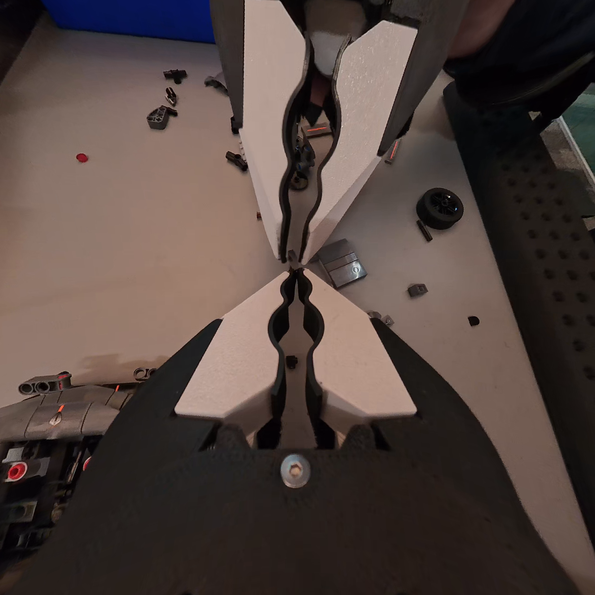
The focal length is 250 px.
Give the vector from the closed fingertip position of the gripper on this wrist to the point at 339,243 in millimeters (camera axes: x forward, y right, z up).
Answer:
(78, 39, 34)

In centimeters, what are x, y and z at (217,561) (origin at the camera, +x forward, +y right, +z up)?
(3.9, -1.2, -4.1)

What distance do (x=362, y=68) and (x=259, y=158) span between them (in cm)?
5.2

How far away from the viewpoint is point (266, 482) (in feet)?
0.156

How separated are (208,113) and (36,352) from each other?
0.273 metres

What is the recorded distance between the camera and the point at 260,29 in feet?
0.312

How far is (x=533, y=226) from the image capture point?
245 mm

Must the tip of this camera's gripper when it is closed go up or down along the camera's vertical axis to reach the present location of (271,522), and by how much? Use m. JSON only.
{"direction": "down", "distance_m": 0.054}

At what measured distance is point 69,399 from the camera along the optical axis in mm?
135

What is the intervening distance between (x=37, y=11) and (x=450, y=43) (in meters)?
0.475

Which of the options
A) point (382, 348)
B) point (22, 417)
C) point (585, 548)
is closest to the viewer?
point (382, 348)

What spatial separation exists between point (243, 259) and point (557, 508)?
300mm

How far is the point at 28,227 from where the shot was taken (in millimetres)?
204

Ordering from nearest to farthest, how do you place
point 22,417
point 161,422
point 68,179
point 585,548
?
point 161,422 < point 22,417 < point 585,548 < point 68,179

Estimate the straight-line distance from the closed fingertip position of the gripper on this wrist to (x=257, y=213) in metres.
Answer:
0.107

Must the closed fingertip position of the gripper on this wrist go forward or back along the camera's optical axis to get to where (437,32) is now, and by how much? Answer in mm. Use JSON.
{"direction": "back", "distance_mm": 63}

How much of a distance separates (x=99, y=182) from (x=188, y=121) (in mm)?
111

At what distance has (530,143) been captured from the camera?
0.950ft

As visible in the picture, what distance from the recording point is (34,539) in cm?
11.4

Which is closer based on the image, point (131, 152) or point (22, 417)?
point (22, 417)

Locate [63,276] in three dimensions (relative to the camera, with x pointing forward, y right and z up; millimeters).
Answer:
(194, -181, 16)

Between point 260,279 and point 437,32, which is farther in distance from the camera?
point 260,279

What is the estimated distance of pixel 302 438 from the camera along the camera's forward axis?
0.574 feet

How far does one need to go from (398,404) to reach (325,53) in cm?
15.3

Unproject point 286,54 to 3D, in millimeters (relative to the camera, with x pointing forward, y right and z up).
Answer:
(97, -4, 95)

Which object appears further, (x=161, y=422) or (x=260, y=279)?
(x=260, y=279)

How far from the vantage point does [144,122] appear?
10.14 inches
